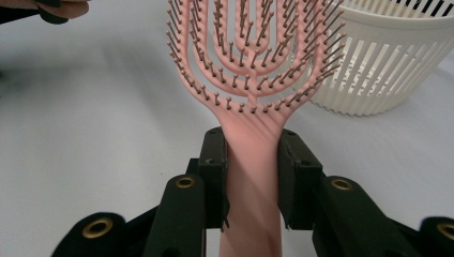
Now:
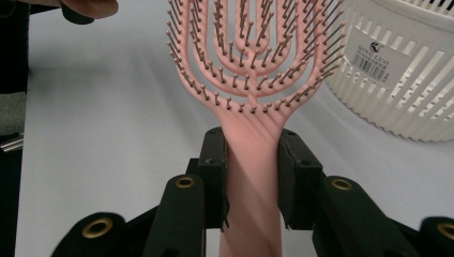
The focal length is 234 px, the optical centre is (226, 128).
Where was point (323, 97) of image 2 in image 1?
hidden
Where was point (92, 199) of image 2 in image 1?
[67, 190]
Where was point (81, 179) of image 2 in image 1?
[56, 173]
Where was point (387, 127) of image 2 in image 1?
[327, 106]
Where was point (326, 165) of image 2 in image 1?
hidden
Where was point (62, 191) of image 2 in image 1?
[38, 185]
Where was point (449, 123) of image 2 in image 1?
[372, 97]
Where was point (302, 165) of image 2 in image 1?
on the gripper
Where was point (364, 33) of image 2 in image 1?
hidden
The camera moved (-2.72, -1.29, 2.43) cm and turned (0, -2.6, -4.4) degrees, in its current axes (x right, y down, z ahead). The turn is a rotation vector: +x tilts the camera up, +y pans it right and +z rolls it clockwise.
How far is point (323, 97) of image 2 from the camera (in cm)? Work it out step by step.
Same point in image 1: hidden, so can't triangulate
Depth: about 23.3 cm
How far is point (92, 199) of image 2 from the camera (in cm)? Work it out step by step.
Same point in image 1: (67, 190)
Lens distortion: small
With the camera's turn undone = (67, 190) rotated by (0, 2.6, 4.4) degrees = (78, 177)
Shift in y = 177 - 199 = -22 px
Pixels from centre = 177 - 128 = 49 px
Depth = (focal length * move down - pixels from centre * move ahead) / shift = (234 * (-1.29) - 49 * 2.43) / (-22) = (-301.86 - 119.07) / (-22) = -420.93 / (-22) = 19.1 cm
